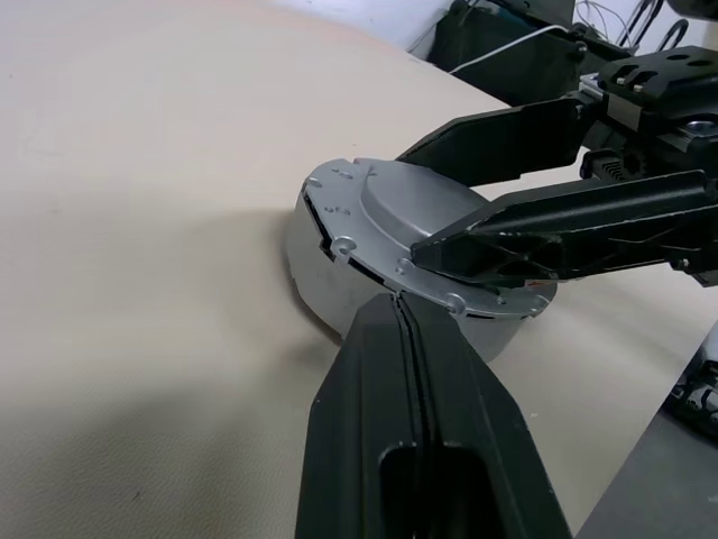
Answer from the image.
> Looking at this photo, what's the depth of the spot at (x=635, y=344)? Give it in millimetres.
205
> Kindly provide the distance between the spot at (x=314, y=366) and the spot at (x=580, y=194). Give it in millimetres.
87
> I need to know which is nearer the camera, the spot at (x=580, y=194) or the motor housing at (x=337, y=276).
spot at (x=580, y=194)
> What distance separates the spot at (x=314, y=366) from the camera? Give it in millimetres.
132
